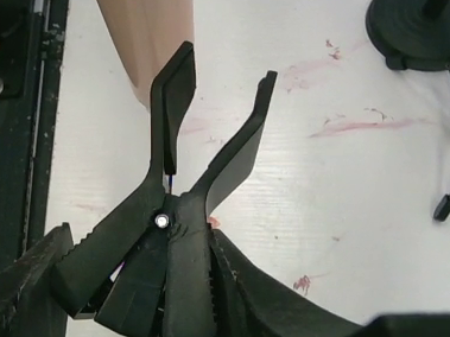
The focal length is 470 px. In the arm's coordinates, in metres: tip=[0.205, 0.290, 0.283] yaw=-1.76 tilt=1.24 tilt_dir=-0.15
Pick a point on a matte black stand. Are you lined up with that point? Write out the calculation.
Matte black stand: at (429, 17)
Going straight down, the gripper lands at: (139, 238)
Offset right in the picture ≈ 0.241 m
Offset up in the picture ≈ 0.262 m
Picture right, in the arm's axes = (cos(yaw), sin(yaw)) = (cos(-1.76), sin(-1.76)) = (-0.188, -0.982)
Picture up, in the arm's axes = (-sin(yaw), cos(yaw)) = (0.982, -0.188)
Move = offset right × picture right + offset up × picture up = 0.241 × (-0.188, -0.982) + 0.262 × (0.982, -0.188) = (0.212, -0.286) m
Target = tip + move = (0.205, 0.290) + (0.212, -0.286) = (0.417, 0.004) m
Distance to move = √(0.212² + (-0.286)²) = 0.356 m
Lined up (within 0.02 m)? 0.356 ≥ 0.02, so no
